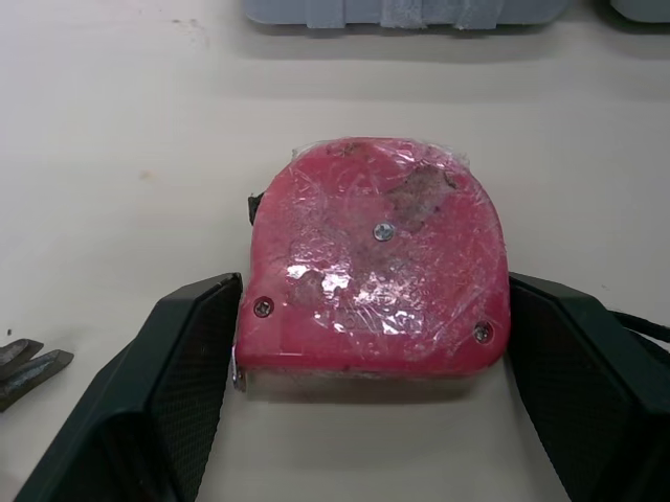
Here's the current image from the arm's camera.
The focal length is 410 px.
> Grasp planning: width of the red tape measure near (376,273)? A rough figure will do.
Looks like 5 cm.
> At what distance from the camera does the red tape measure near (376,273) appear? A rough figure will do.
That's 8 cm.
